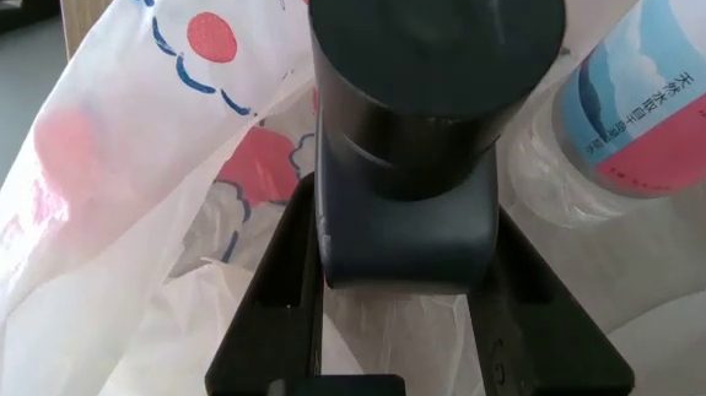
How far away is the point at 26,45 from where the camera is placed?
38.10 inches

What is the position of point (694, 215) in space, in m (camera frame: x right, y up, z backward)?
(0.154, -0.008, -0.180)

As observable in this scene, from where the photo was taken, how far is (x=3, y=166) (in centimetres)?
87.0

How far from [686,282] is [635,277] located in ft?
0.069

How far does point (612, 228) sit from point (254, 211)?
159mm

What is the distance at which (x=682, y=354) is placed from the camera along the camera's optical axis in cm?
16.2

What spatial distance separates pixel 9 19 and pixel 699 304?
1362 millimetres

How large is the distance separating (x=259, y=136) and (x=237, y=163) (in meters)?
0.016

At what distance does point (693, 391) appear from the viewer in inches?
6.15

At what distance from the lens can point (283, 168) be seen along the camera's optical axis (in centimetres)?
17.4

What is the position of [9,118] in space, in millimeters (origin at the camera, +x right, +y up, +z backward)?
(-778, 181, -904)

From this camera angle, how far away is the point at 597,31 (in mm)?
202

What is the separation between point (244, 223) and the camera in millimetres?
163

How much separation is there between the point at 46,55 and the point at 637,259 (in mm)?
1217

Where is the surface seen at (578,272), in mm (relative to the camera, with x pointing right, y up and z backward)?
(102, -34, -180)

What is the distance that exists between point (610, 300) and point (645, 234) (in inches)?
1.36

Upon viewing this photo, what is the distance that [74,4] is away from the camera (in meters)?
0.206

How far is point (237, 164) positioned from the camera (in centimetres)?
17.2
